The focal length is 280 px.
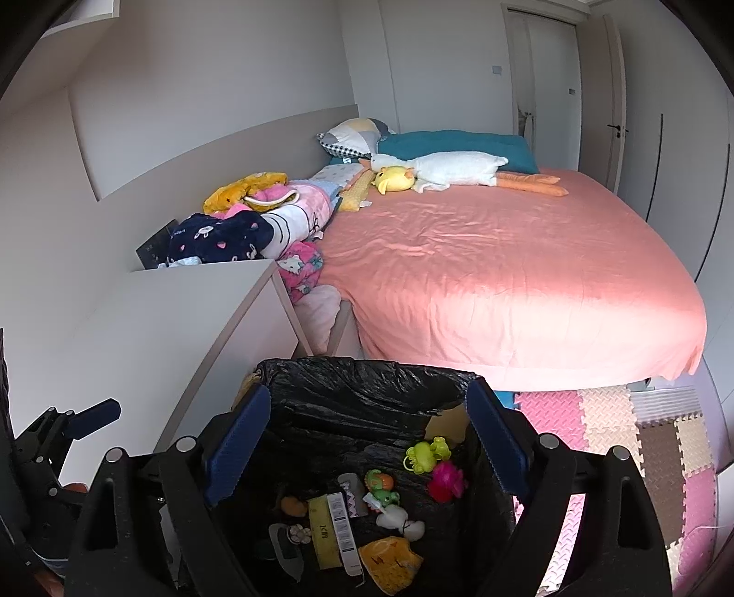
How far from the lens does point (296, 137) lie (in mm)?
1353

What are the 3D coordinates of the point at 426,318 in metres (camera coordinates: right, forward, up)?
(0.172, 0.798, -0.056)

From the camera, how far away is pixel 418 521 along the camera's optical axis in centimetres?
33.0

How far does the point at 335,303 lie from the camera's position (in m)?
0.79

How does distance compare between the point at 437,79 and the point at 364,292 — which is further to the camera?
the point at 437,79

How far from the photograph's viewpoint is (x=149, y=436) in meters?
0.20

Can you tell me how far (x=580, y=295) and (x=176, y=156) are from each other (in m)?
1.30

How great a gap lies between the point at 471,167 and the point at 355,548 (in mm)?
1553

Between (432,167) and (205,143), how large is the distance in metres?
1.08

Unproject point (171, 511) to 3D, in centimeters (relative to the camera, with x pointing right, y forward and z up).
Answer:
(-5.2, 4.4, -5.5)

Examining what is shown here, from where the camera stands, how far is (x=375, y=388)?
357mm

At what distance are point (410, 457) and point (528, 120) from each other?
415.2 centimetres

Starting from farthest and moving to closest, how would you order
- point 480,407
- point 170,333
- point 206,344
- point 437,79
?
point 437,79, point 170,333, point 206,344, point 480,407

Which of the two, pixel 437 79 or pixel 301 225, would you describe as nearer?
pixel 301 225

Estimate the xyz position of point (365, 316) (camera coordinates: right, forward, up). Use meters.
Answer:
(-0.005, 0.841, -0.055)

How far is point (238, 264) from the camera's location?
437 mm

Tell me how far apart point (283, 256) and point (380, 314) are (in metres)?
0.33

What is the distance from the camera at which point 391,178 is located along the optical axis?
1.33 m

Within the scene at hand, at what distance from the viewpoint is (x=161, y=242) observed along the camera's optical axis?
2.112 ft

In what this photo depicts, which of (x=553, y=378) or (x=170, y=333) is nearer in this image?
(x=170, y=333)

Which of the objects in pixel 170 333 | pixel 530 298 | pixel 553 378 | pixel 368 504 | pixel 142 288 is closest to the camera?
pixel 170 333

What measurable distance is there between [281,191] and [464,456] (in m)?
0.89

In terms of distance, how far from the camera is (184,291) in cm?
40.6
